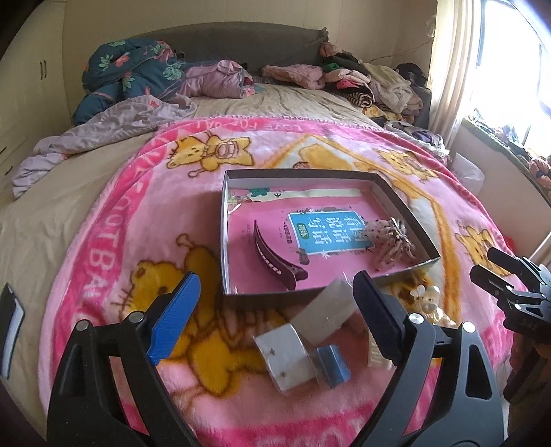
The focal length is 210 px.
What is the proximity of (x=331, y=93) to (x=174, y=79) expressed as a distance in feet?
4.006

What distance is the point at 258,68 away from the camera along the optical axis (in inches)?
60.22

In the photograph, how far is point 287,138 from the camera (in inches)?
22.19

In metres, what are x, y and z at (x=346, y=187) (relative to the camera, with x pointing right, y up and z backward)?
(0.142, 0.063, -0.403)

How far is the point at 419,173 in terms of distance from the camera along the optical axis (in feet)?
1.734

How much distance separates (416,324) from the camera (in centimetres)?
6.2

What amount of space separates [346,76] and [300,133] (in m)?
1.189

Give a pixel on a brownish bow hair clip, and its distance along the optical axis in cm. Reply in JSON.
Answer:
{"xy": [393, 242], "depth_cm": 27.1}

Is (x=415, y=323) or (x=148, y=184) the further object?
(x=148, y=184)

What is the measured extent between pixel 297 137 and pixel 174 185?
378 millimetres

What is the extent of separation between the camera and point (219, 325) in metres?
0.197

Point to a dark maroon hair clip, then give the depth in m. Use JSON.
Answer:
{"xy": [272, 258], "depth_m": 0.238}

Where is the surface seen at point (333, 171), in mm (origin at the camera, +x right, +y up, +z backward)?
(111, 92, -384)

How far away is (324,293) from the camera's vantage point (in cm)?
19.8

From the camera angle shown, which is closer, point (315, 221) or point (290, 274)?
point (290, 274)

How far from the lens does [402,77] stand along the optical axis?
138.3 centimetres

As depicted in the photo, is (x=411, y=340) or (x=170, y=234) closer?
(x=411, y=340)

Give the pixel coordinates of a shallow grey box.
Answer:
(226, 220)

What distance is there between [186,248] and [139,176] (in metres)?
0.241

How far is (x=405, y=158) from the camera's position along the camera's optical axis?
59.4 centimetres
